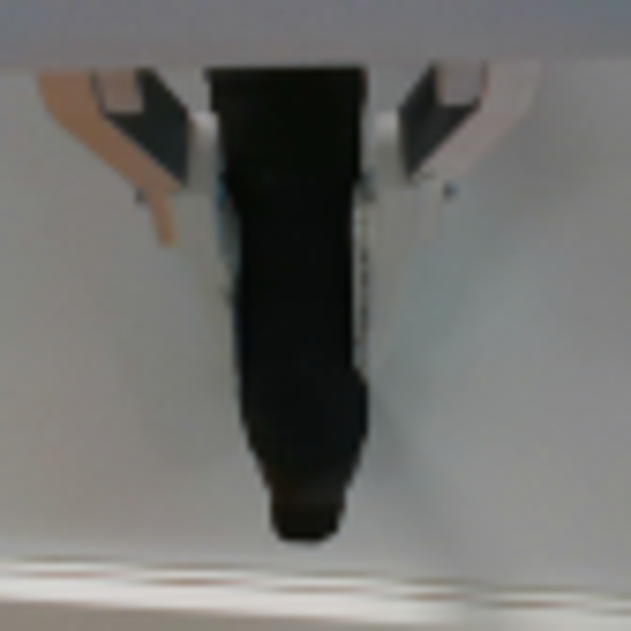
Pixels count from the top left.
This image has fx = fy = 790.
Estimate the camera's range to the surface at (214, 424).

27.7cm

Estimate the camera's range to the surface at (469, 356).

25.5cm

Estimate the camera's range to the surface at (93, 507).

30.2cm

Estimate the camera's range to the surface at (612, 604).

31.0cm

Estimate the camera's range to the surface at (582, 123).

21.4cm

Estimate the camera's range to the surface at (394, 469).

28.3cm

